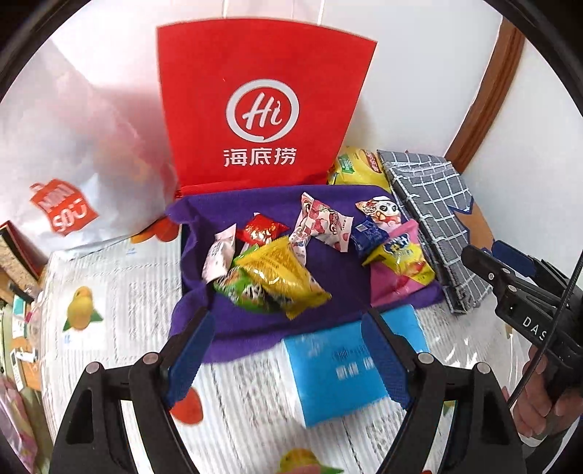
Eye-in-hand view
The spot at (153, 210) is at a depth of 276 millimetres.
Seen from the camera, the spot at (274, 208) lies at a depth of 332 millimetres.
Of the spot at (253, 316) and the spot at (441, 284), the shallower in depth is the spot at (253, 316).
From the viewpoint of this photo, the spot at (135, 147) is 212 millimetres away.
